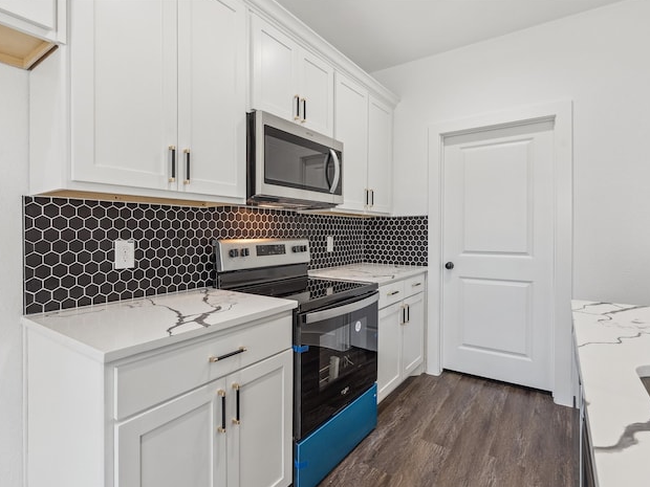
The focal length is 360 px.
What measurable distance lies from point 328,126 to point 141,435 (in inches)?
76.2

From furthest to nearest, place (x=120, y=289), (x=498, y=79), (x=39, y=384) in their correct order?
(x=498, y=79), (x=120, y=289), (x=39, y=384)

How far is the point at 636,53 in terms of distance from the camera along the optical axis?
2.27 m

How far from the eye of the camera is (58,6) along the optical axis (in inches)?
44.6

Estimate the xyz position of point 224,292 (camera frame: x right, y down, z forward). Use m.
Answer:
(-0.50, 0.24, 1.81)

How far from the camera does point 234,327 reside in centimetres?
129

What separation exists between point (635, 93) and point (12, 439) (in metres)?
3.63

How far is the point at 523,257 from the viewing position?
107 inches

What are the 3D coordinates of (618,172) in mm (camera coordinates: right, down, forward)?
(1877, -456, 2315)

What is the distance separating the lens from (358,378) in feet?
6.45

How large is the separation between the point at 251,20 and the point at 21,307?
1.56 meters

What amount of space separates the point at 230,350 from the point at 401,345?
5.37ft

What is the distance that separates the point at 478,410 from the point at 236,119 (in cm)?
233

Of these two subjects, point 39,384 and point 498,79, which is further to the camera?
point 498,79

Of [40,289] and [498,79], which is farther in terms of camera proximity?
[498,79]

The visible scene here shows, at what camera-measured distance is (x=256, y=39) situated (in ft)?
5.84

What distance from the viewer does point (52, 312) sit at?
1.37 meters

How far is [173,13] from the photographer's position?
1.43m

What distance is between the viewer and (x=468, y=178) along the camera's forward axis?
9.65ft

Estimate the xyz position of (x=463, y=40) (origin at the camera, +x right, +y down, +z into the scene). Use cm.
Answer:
(107, -156, 280)

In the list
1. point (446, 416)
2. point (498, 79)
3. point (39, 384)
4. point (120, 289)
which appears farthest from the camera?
point (498, 79)

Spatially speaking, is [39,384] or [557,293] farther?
[557,293]

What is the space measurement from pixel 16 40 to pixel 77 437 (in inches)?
49.1
